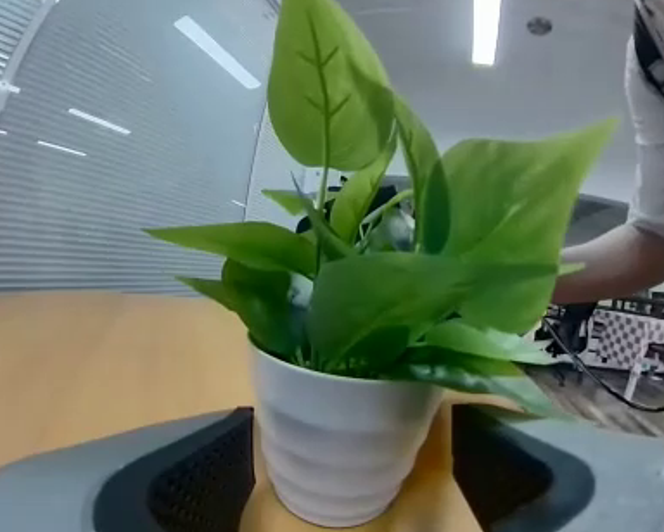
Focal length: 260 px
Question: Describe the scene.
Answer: A leafy green plant in a white, ridged pot sits between two dark gripper jaws on a tan surface. Behind it are a wall or window with horizontal blinds and a ceiling with bright strip lights. Part of a person's arm shows on the right.

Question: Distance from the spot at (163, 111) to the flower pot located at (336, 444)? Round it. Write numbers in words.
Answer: one hundred seventeen centimetres

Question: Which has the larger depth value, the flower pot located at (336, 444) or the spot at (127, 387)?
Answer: the spot at (127, 387)

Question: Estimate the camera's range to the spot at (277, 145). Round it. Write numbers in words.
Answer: one hundred forty-eight centimetres

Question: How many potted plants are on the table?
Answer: Just one.

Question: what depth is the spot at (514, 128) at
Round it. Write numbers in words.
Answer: two hundred thirty centimetres

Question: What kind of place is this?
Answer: It looks like an indoor office-like room with strip lighting and horizontal blinds.

